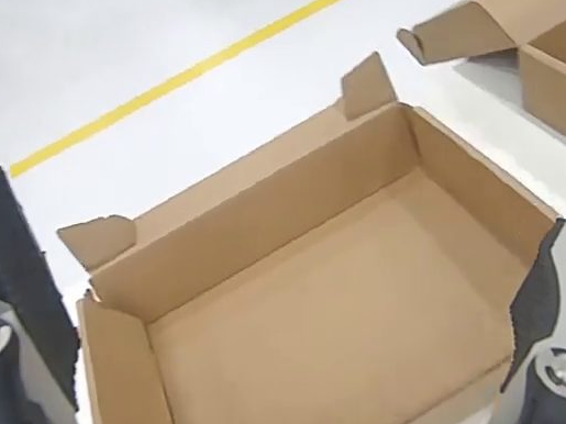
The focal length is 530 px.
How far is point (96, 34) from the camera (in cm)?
273.6
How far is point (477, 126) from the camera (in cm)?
49.5
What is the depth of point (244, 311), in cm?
44.1
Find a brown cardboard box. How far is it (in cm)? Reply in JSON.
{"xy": [298, 319], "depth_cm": 41.8}
